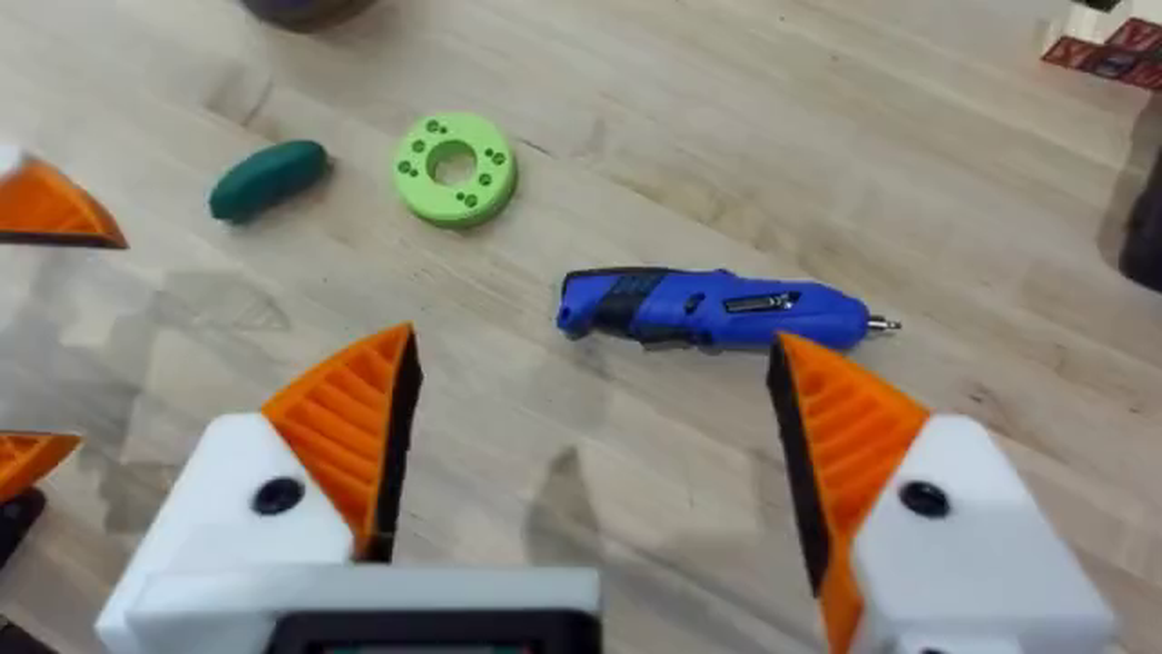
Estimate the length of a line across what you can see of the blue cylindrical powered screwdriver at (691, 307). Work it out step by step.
Actual size ≈ 19.8 cm
Opposite edges: (562, 303), (868, 313)
Size in the image = sqrt((868 - 562)^2 + (313 - 303)^2) = 306 px
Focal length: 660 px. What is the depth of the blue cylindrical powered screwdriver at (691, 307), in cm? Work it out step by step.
Distance from the camera = focal length * actual size / size in the image = 660 * 19.8 / 306 = 42.7 cm
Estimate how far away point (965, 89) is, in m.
0.515
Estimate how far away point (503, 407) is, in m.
0.455
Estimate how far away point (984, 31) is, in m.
0.528
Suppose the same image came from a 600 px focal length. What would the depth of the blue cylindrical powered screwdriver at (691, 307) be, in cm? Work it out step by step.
Distance from the camera = focal length * actual size / size in the image = 600 * 19.8 / 306 = 38.8 cm
